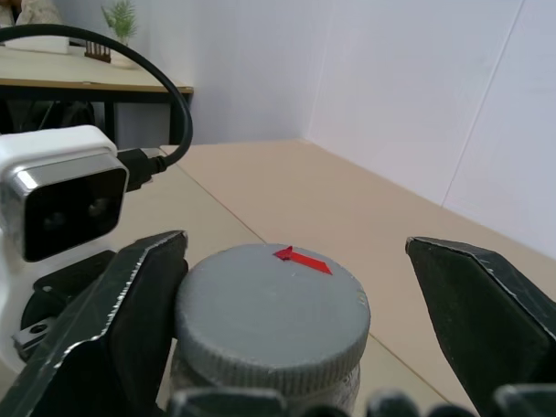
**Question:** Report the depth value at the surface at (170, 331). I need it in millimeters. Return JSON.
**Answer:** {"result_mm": 83}

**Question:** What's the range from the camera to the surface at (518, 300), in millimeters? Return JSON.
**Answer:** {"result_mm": 64}

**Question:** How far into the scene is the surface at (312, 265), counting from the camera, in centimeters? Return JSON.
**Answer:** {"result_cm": 9.3}

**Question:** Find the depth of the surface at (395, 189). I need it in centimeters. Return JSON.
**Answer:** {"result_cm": 73.9}

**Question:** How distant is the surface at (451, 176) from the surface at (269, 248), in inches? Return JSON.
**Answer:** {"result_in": 26.1}

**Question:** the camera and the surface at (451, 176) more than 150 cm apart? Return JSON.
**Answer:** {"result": false}

